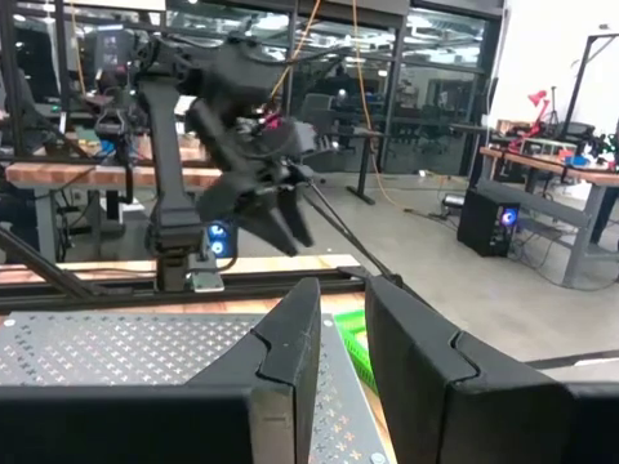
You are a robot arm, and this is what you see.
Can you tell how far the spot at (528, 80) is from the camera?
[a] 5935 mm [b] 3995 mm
b
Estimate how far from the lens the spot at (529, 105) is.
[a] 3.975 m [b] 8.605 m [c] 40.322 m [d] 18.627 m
a
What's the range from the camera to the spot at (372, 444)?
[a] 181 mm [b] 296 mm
b
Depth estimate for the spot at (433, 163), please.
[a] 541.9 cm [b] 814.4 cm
a
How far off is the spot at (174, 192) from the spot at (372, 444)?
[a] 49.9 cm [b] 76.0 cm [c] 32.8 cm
a
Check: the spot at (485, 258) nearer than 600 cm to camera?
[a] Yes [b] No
a
